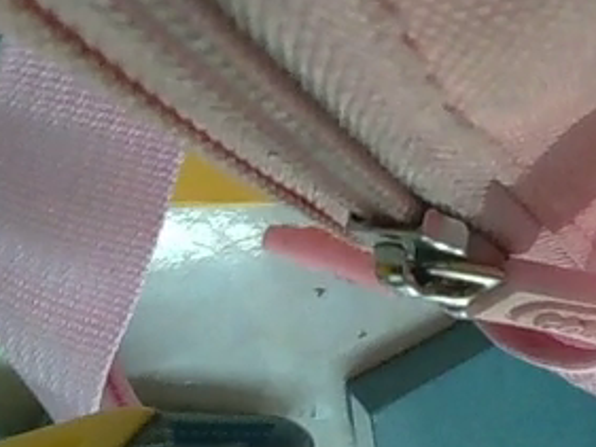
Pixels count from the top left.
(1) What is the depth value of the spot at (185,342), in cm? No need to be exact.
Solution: 20
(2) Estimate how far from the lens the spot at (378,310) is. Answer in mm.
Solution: 220
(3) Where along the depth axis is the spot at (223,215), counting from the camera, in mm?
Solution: 185
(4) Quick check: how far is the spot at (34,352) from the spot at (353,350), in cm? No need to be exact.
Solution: 11
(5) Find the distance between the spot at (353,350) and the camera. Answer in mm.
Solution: 222
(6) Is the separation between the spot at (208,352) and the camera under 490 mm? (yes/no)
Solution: yes
